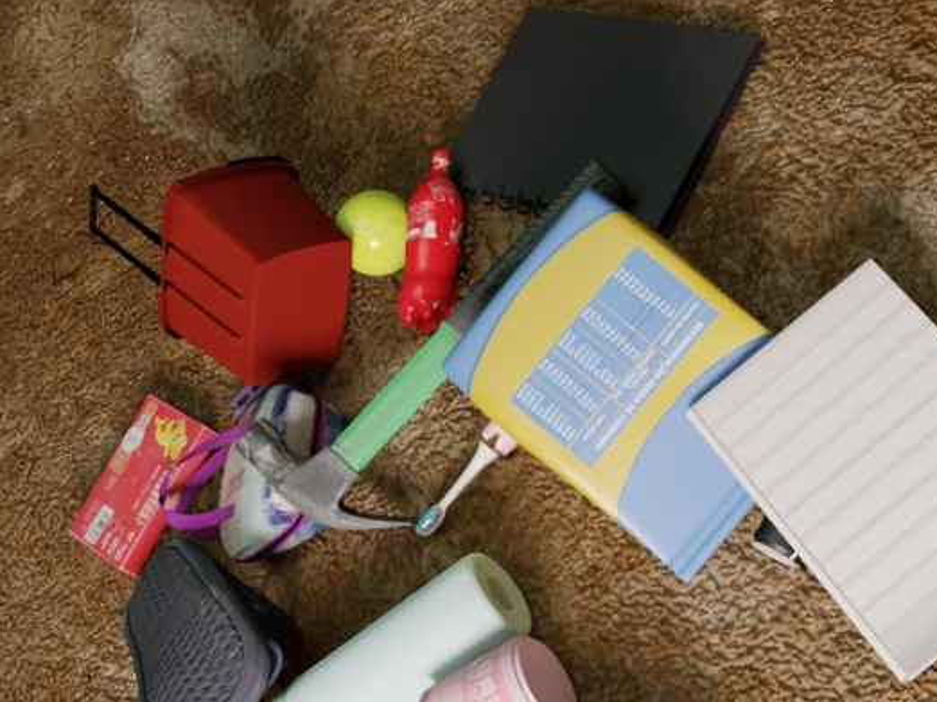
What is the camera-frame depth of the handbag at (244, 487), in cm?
124.9
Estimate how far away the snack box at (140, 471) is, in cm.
134.0
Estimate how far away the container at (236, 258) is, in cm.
128.1
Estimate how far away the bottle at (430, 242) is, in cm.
123.3
